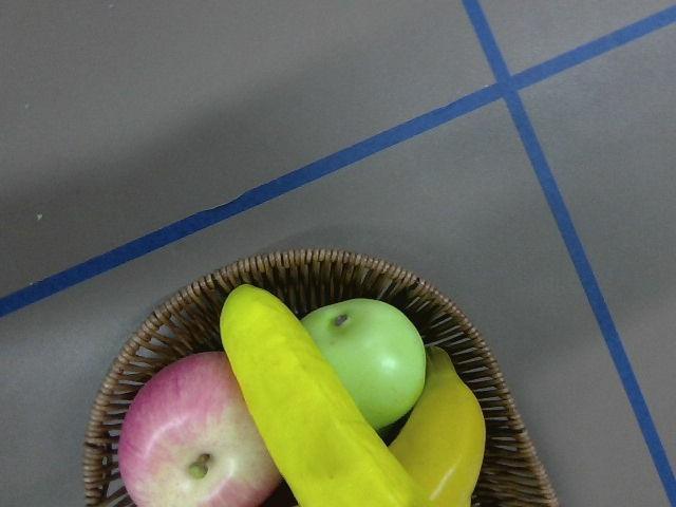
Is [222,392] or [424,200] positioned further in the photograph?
[424,200]

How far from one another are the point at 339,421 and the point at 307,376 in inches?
0.91

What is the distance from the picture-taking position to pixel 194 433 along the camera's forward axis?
22.0 cm

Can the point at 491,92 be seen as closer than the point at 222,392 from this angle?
No

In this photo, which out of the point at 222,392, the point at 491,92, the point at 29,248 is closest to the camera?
the point at 222,392

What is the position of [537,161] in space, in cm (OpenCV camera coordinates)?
(12.8, -5.8, 31.3)

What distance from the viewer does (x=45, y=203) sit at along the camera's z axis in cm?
28.2

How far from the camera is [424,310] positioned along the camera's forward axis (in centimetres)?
27.5

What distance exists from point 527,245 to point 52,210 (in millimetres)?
291

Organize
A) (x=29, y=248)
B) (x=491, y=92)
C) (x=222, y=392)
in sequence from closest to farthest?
1. (x=222, y=392)
2. (x=29, y=248)
3. (x=491, y=92)

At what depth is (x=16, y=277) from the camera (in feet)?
0.93

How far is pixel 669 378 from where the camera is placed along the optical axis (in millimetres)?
329

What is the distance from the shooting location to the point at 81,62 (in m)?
0.28

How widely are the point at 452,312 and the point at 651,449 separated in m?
0.19

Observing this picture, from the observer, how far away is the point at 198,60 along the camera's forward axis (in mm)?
288

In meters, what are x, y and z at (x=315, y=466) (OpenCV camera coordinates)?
(-0.008, 0.078, 0.176)

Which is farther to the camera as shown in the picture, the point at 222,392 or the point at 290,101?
the point at 290,101

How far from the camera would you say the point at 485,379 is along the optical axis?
278mm

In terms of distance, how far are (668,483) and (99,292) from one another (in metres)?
0.39

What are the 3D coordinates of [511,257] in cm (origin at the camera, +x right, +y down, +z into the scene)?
(11.2, 0.4, 31.4)

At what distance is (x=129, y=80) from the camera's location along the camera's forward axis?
28.5 centimetres

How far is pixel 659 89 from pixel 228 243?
29.7 cm
